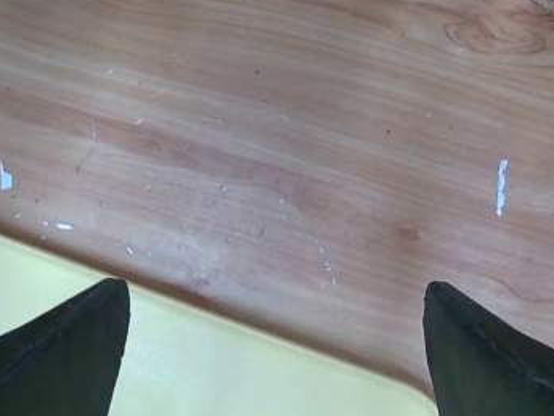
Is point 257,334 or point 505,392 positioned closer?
point 505,392

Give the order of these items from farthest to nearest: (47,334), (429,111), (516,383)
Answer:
(429,111)
(47,334)
(516,383)

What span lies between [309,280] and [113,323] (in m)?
0.174

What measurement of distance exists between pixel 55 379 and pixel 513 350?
0.076 meters

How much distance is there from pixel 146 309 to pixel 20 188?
0.308ft

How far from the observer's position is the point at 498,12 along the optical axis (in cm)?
28.7

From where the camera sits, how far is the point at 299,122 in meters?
0.305

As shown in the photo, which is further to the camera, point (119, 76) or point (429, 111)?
point (119, 76)

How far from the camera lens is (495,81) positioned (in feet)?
0.943

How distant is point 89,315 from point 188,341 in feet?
0.640

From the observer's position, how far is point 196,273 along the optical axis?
31.5 cm

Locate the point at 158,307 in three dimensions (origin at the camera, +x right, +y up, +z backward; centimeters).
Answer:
(-5.9, -5.0, -31.6)

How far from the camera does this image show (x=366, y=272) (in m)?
0.300

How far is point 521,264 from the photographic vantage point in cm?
28.6

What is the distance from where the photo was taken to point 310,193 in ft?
0.998

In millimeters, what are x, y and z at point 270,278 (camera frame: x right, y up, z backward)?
(-3, -35, -309)

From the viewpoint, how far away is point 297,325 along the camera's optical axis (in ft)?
1.005

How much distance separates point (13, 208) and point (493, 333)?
0.288 meters

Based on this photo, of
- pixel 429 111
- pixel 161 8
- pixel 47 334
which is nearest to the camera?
pixel 47 334

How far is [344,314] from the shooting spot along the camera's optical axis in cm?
30.2

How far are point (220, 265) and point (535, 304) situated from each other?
15.2 cm

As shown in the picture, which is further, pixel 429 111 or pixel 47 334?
pixel 429 111

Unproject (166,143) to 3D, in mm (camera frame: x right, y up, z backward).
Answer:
(-55, 32, -318)
